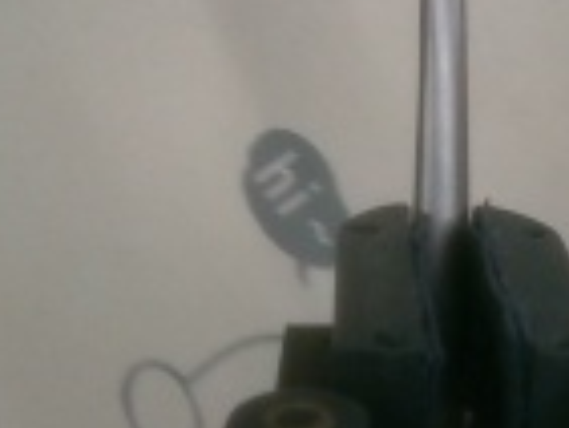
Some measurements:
the surface at [2, 211] depth estimate (inches): 7.6
the surface at [288, 175] z-depth (inches): 7.2
the surface at [498, 6] depth from viewpoint (inches): 7.2
spatial distance the surface at [78, 312] to the surface at [308, 143] (inches): 2.3
